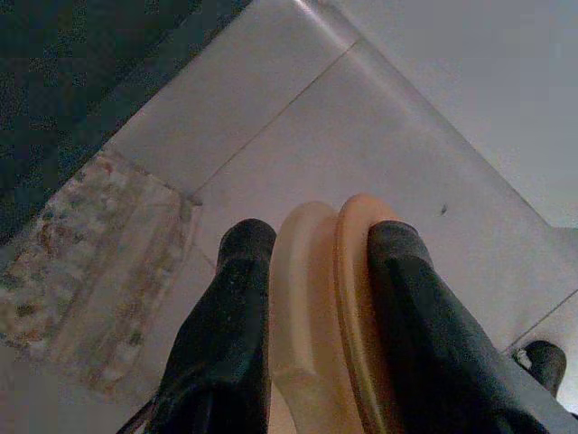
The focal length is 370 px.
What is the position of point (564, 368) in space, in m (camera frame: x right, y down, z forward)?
(0.433, 0.242, 0.586)

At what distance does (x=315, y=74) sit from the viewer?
2.113 ft

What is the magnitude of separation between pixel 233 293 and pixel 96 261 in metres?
0.620

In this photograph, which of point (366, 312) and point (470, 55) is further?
point (470, 55)

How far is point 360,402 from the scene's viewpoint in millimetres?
61

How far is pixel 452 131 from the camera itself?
0.617m

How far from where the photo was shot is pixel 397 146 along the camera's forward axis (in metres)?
0.625

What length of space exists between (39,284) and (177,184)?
27.0 cm

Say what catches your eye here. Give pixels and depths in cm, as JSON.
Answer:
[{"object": "patterned mat", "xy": [87, 271], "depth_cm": 59.9}]

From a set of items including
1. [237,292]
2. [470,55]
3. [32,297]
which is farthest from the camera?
[32,297]

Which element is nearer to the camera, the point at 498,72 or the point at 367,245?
the point at 367,245

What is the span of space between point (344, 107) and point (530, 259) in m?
0.396

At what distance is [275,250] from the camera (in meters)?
0.086

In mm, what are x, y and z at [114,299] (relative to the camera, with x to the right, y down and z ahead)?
(-292, 137, 604)

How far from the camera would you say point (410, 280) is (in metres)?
0.068

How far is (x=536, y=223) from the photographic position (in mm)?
602

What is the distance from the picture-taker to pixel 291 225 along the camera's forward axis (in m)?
0.096

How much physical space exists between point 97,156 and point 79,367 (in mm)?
348
